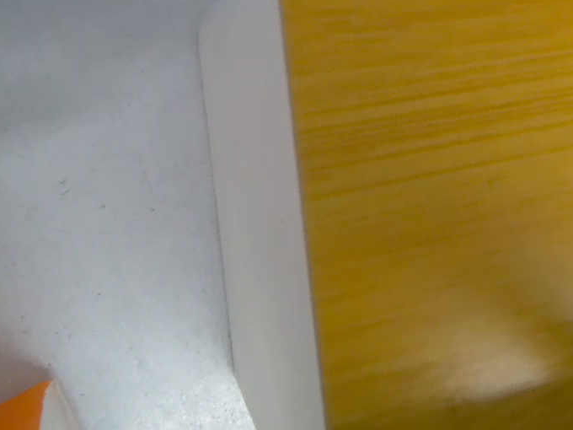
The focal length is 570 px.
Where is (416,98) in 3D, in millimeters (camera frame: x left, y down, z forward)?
(-17, -14, 71)

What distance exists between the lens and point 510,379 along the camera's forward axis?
0.279ft

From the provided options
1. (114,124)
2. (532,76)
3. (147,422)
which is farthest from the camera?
(147,422)

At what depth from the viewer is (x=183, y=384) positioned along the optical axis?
7.29 inches

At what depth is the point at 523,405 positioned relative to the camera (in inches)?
3.41

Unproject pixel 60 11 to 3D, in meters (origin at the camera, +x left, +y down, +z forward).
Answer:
(0.056, -0.049, 0.149)

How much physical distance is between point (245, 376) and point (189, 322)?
23 millimetres

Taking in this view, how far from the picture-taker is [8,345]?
16.6 cm

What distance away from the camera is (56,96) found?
0.503 ft

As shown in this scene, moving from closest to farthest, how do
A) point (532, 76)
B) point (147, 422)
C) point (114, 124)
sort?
point (532, 76)
point (114, 124)
point (147, 422)

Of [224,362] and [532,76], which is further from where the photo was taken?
[224,362]

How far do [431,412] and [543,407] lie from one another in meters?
0.019

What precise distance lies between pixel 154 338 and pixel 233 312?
25 mm

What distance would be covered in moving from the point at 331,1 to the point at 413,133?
0.019 m

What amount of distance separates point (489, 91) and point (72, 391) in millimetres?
145

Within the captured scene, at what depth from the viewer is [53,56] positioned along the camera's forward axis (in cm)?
15.1

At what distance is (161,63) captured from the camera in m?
0.159

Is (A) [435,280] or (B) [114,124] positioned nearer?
(A) [435,280]

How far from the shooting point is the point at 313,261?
75mm

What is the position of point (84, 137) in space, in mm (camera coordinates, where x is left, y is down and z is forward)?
(51, -20, 158)

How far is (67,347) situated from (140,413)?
0.029 meters

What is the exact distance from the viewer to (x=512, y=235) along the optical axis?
8.0cm
